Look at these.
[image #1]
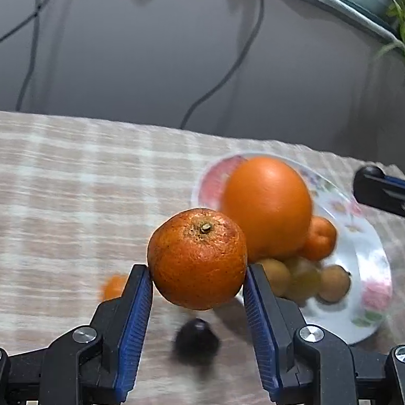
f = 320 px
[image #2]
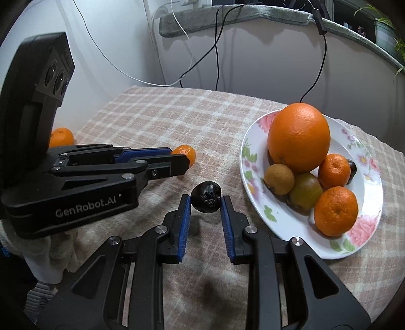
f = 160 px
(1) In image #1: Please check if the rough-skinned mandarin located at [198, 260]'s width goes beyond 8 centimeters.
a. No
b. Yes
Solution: a
